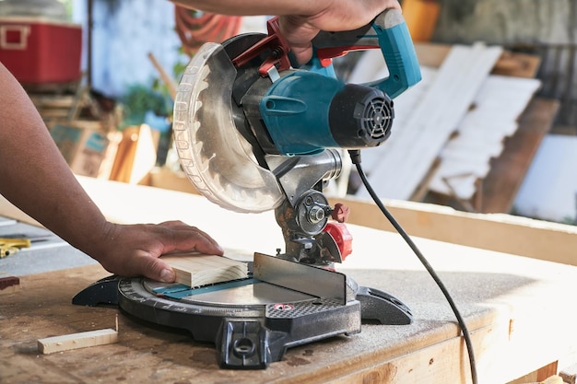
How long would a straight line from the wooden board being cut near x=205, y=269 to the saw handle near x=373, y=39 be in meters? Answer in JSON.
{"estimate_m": 0.42}
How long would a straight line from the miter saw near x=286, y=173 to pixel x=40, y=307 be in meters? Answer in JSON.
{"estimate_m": 0.43}
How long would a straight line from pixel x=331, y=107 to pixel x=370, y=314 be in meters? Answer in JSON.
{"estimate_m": 0.33}
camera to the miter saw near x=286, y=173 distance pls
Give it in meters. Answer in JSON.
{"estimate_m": 1.60}
